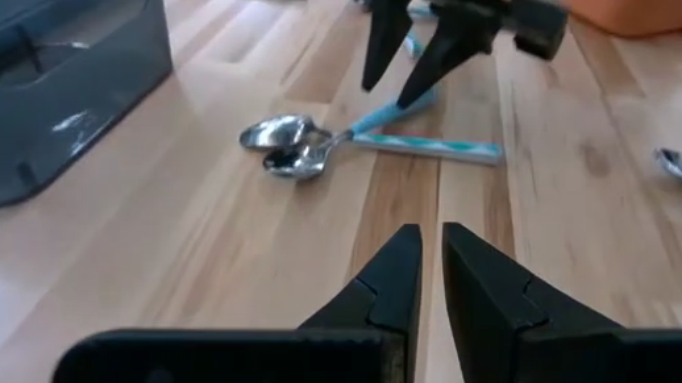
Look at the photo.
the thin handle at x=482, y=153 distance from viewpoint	28.2 centimetres
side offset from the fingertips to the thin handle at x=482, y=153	4.6 centimetres right
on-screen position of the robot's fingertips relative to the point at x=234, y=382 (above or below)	above
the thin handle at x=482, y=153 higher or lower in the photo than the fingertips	higher
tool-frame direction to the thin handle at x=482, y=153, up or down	down
